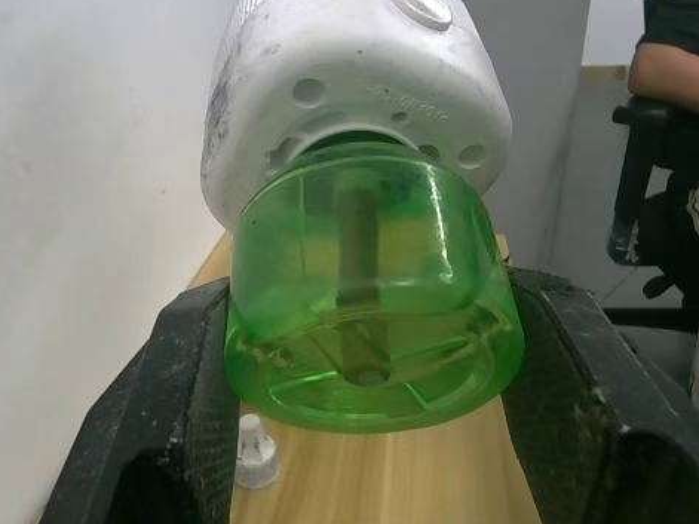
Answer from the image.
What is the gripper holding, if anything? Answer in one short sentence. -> The gripper is holding a white device with a see-through green container attached.
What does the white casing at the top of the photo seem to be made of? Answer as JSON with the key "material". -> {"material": "plastic"}
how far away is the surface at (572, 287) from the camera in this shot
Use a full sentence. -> The distance from the camera to the surface at (572, 287) is 84 mm.
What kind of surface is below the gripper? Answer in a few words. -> A light wood-look surface
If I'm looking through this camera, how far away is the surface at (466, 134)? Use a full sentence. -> The camera sees the surface at (466, 134) at a depth of 101 mm.
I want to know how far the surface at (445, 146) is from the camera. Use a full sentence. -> From where the picture was taken, the surface at (445, 146) is about 101 mm away.
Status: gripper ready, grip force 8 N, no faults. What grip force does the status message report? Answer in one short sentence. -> The reported grip force is 8 N.
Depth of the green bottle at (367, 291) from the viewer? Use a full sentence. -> The green bottle at (367, 291) lies at roughly 75 mm from the camera.
